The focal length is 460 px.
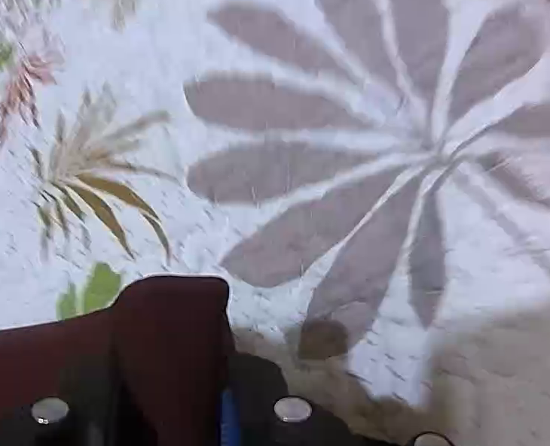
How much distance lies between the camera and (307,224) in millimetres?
174

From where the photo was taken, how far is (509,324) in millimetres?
137

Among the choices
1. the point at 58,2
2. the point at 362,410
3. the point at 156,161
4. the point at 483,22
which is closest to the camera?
the point at 362,410

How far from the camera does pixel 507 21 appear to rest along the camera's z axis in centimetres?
16.6

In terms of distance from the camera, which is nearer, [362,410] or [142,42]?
[362,410]

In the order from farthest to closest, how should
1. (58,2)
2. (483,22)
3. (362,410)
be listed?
(58,2)
(483,22)
(362,410)

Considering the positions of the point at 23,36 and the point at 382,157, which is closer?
the point at 382,157

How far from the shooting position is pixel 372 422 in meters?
0.14

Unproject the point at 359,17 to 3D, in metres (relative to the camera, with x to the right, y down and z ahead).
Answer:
(0.042, -0.091, 0.192)

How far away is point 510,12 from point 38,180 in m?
0.26

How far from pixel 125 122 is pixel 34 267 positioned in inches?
3.71

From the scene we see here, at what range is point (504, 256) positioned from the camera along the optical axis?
144 millimetres

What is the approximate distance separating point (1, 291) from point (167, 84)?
15.5cm

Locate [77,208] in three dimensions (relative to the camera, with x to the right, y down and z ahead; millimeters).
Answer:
(-102, -7, 223)

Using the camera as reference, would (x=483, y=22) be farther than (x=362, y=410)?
Yes

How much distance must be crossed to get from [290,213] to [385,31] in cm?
9.0

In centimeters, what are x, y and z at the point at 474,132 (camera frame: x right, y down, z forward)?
(7.6, -3.2, 16.0)

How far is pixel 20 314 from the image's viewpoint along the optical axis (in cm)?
22.0

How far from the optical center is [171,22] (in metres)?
0.23

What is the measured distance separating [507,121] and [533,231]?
4.2 centimetres

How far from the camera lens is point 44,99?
0.27 metres

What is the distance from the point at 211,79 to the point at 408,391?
0.528 feet

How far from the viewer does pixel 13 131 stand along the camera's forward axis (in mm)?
273
